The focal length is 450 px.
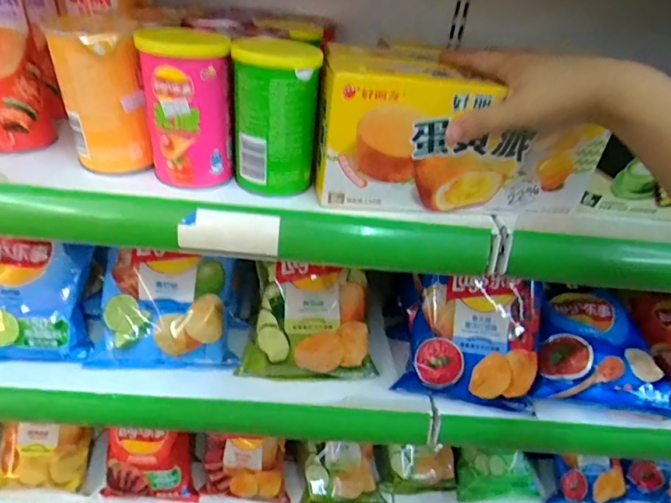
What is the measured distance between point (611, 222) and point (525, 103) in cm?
18.0

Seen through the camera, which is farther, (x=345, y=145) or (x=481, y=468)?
(x=481, y=468)

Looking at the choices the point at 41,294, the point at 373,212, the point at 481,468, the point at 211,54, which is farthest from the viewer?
the point at 481,468

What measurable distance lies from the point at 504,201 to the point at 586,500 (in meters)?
0.595

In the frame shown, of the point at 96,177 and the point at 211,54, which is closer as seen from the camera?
the point at 211,54

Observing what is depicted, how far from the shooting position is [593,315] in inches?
23.46

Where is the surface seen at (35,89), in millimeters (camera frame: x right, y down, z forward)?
(-261, -141, 394)

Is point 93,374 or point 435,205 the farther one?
point 93,374

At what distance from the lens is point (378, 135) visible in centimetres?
35.0

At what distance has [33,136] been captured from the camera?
1.324ft

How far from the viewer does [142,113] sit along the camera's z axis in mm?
368

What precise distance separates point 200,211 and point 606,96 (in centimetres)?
28.9

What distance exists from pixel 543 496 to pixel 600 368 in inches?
12.57

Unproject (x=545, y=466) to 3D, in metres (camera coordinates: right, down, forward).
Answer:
(0.338, 0.346, 0.727)

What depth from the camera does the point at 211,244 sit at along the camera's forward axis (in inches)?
14.48

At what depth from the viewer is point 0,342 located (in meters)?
0.493

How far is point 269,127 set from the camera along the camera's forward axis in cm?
34.9

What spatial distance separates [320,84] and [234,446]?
19.74 inches

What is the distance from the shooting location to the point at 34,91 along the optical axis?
39.2 centimetres

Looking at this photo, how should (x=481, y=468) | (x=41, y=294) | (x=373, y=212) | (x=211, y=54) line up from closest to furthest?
(x=211, y=54), (x=373, y=212), (x=41, y=294), (x=481, y=468)

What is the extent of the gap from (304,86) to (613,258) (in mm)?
295

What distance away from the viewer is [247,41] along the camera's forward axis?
35.9 cm

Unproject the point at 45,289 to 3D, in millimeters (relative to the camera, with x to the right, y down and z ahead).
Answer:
(-316, 42, 494)
